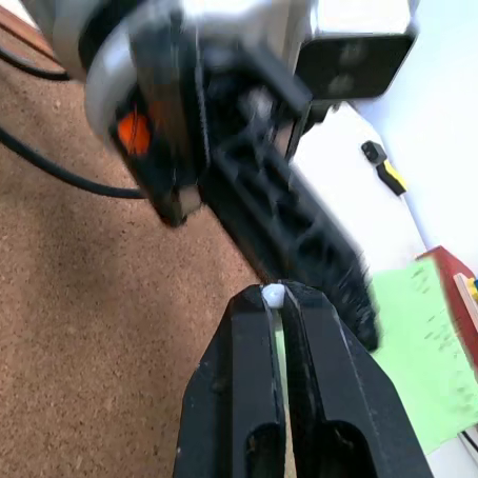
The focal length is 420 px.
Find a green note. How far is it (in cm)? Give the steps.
Pixel: (452, 390)
Edges: (389, 271), (453, 437)
Size in the image = sqrt((453 - 389)^2 + (437 - 271)^2) = 178 px
Actual size ≈ 6.0 cm
Distance from the camera = focal length * actual size / size in the image = 420 * 6.0 / 178 = 14.2 cm
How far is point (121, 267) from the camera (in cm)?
21.6
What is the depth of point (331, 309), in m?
0.081
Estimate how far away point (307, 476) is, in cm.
6.6
